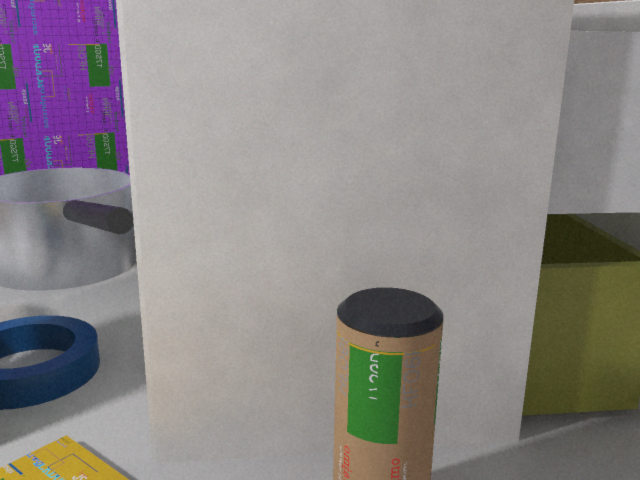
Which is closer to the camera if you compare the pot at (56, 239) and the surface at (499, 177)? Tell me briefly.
The surface at (499, 177) is closest.
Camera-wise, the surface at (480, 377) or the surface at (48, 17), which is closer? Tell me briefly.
The surface at (480, 377) is nearer.
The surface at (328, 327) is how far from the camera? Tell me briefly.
Estimated at 39.8cm.
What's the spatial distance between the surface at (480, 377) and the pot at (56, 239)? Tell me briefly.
Looks like 45.4cm.
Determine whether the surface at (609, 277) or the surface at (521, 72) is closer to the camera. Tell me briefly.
The nearer one is the surface at (521, 72).
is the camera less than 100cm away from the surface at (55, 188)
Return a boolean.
true
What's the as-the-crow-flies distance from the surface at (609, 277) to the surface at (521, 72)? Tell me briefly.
Straight line: 15.6cm.
